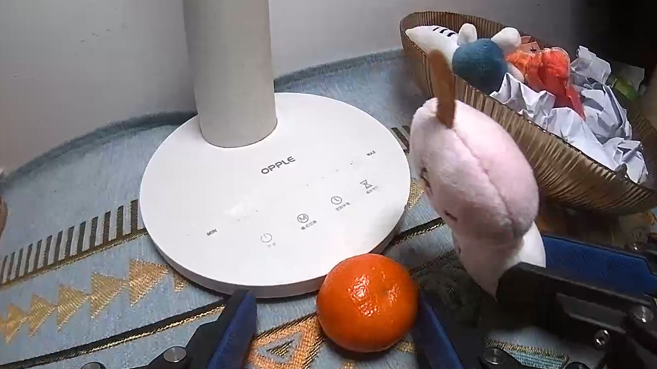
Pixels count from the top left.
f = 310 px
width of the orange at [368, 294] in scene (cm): 3.8
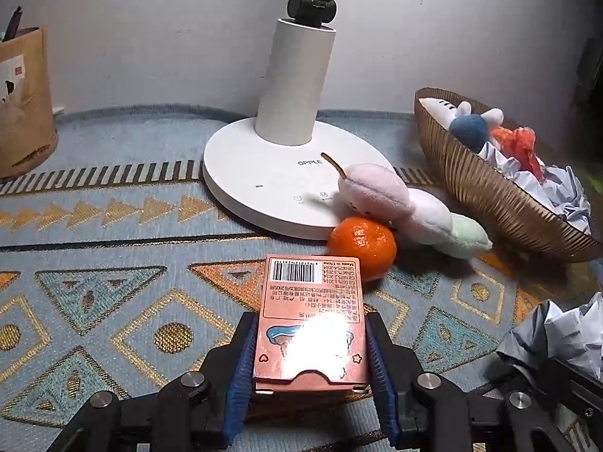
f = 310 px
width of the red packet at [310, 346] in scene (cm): 3.9
